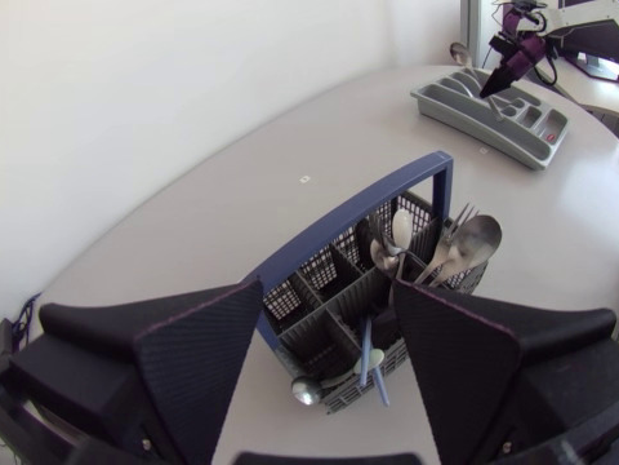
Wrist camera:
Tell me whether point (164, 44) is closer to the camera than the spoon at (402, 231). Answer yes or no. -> no
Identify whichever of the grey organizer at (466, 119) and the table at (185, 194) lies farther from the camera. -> table
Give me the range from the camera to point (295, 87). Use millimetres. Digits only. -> 745
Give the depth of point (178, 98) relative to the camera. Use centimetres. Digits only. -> 57.1
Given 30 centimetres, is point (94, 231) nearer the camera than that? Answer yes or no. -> no
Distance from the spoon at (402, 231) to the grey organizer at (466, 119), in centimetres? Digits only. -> 42.3
